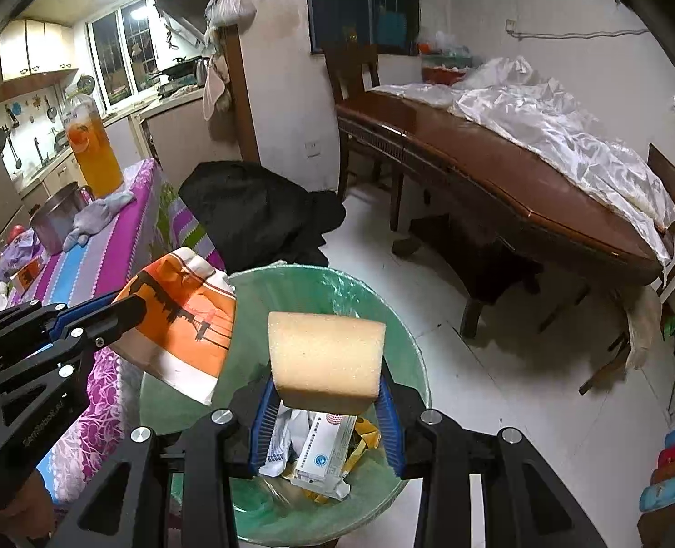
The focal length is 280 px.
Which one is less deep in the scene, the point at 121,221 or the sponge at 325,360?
the sponge at 325,360
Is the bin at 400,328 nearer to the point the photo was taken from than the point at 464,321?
yes
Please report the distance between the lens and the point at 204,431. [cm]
6.4 centimeters
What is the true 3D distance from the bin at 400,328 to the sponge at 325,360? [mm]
139 millimeters
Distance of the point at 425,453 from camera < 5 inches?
yes
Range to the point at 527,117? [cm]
50.3 centimeters
